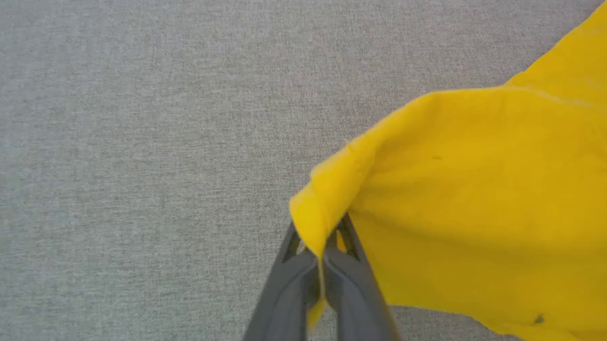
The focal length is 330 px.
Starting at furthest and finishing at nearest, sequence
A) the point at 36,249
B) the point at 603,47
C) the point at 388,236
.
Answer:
the point at 603,47
the point at 36,249
the point at 388,236

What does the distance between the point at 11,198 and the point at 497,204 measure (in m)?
0.22

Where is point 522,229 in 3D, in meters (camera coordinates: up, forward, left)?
(-0.024, 0.124, -0.088)

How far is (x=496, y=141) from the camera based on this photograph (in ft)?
0.44

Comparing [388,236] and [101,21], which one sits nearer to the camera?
[388,236]

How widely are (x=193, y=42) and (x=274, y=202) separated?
0.11 m

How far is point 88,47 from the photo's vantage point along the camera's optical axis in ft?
0.65

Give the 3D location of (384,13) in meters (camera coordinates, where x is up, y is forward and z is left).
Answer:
(0.098, 0.205, -0.051)

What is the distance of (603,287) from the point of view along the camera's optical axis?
12.3cm

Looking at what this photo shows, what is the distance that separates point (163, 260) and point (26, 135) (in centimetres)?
10.0

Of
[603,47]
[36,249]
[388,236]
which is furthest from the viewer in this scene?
[603,47]

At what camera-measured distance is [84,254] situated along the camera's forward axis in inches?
5.94

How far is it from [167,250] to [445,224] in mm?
120

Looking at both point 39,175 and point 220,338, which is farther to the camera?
point 39,175

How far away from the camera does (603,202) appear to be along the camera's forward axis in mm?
127

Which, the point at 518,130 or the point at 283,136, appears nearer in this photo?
the point at 518,130

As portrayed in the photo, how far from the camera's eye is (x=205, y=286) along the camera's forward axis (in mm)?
146

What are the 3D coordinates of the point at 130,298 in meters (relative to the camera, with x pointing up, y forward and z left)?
(-0.055, 0.145, 0.074)

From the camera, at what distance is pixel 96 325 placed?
141 mm

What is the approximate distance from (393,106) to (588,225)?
10.5cm

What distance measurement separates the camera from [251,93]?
18.1cm

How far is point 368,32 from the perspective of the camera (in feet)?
0.65

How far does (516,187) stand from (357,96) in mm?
91
